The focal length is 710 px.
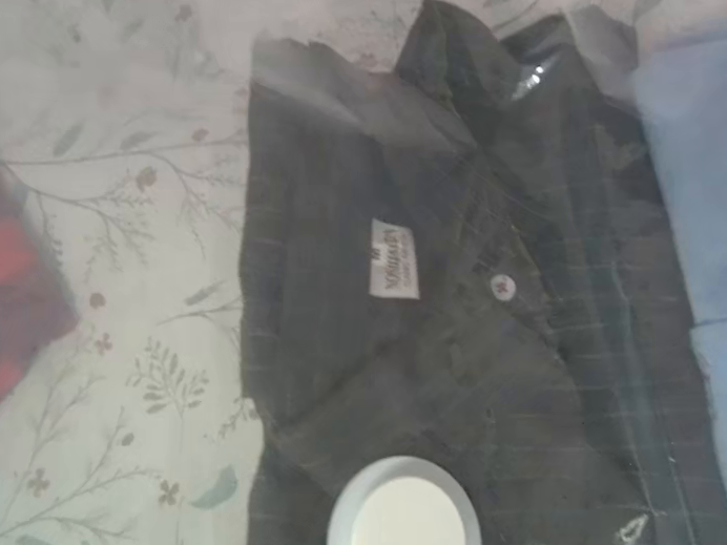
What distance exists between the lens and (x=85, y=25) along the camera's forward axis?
0.506 metres

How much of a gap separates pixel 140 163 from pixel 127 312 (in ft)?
0.300

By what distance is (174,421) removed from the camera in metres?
0.384

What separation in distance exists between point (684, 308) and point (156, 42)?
0.367 m

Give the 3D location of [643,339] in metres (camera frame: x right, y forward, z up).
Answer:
(0.119, 0.295, -0.026)

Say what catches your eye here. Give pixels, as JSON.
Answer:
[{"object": "dark folded shirt", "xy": [480, 325]}]

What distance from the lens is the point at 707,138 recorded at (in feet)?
1.050

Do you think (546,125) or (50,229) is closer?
(546,125)

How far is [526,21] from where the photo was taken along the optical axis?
38.2 centimetres

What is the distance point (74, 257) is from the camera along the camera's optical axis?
443mm

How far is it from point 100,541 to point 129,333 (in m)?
0.103

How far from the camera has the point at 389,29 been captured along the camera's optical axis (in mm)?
413

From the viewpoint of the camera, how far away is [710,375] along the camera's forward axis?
285 mm

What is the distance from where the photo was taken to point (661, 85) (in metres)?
0.336

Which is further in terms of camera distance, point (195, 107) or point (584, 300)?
point (195, 107)

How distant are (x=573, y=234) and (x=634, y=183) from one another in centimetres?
3.9

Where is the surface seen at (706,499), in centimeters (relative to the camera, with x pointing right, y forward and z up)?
(13.3, 27.2, -8.1)
